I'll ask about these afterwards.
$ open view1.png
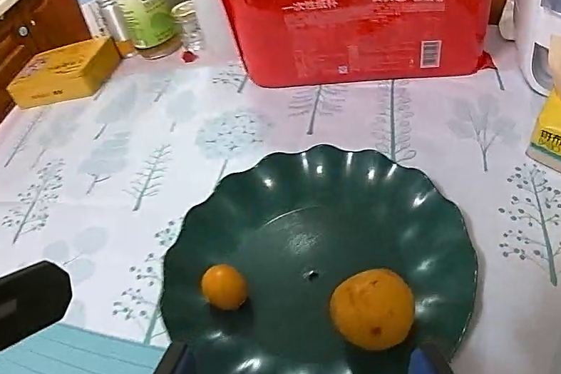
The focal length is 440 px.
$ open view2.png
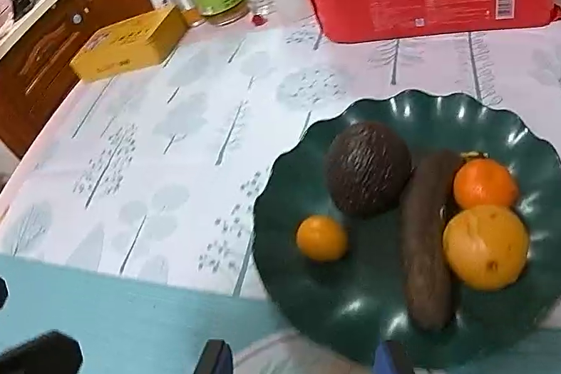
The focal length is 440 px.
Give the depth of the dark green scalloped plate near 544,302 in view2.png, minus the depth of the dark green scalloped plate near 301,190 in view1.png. -6 inches.
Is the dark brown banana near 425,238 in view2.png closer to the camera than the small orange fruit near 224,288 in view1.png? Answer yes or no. Yes.
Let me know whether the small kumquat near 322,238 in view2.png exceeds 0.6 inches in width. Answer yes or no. Yes.
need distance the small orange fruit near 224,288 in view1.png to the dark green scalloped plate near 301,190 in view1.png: 5 inches.
